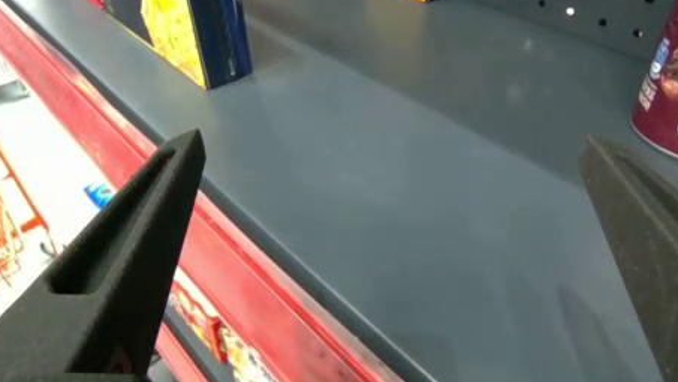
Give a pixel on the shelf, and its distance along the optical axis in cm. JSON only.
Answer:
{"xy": [377, 150], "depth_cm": 27.9}

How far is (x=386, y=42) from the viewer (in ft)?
1.217

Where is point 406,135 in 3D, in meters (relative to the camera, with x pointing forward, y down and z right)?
(0.288, -0.033, 0.040)

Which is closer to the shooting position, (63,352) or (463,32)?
(63,352)

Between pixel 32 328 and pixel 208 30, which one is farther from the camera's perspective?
pixel 208 30

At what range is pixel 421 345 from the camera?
193 millimetres

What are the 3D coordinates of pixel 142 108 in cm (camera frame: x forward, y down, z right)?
(30.7, -5.1, -12.2)

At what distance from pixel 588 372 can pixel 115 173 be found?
28.8 centimetres

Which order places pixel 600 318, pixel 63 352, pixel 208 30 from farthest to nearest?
pixel 208 30
pixel 600 318
pixel 63 352

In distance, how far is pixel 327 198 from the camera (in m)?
0.250

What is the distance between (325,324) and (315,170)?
94mm

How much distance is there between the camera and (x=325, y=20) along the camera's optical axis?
39.8 centimetres

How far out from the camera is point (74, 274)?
85 millimetres

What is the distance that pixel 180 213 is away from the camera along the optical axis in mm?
110

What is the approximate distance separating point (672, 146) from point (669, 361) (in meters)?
0.243

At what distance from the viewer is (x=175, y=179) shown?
0.353 feet

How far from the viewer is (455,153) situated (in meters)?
0.278
